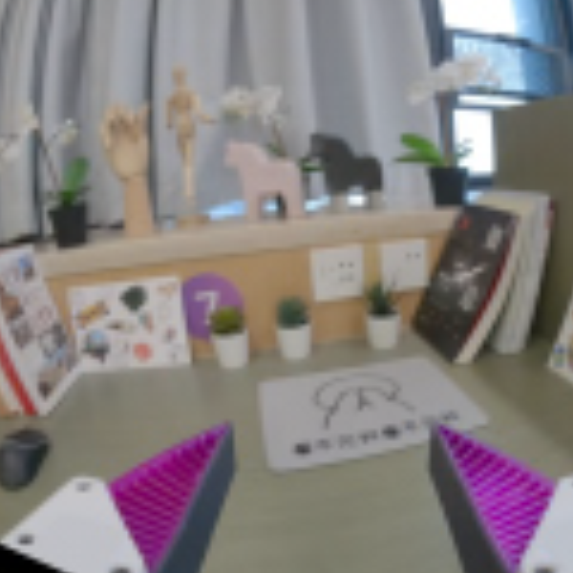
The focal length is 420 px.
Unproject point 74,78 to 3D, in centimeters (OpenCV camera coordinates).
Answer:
(-59.2, -54.7, 92.1)

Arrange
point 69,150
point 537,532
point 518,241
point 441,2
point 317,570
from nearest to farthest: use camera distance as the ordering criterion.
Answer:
point 537,532, point 317,570, point 518,241, point 69,150, point 441,2

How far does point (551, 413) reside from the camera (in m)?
0.408

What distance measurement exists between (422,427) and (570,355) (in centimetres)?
24.0

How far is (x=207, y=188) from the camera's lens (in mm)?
989

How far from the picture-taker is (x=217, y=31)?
0.920 meters

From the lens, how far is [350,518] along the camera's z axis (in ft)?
1.074

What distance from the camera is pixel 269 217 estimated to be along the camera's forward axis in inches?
30.08

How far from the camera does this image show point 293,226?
666mm

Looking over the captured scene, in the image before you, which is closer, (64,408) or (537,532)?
(537,532)

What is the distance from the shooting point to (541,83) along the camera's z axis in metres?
1.148

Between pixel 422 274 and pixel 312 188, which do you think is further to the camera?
pixel 312 188

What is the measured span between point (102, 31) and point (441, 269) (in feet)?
3.222

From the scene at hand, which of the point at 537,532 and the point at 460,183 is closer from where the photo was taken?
the point at 537,532

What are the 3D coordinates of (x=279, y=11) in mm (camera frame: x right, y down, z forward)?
(-34, -695, 900)

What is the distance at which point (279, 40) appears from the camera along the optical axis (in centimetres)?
92.2

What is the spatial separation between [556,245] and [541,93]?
1.011 meters

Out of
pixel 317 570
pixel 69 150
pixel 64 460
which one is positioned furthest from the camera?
pixel 69 150

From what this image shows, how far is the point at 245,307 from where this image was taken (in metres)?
0.690

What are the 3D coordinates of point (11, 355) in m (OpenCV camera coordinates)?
(-0.394, 0.102, 0.493)

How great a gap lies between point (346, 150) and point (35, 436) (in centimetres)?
67.0

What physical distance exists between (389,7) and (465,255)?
778 mm

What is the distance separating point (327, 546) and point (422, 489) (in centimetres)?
11.0
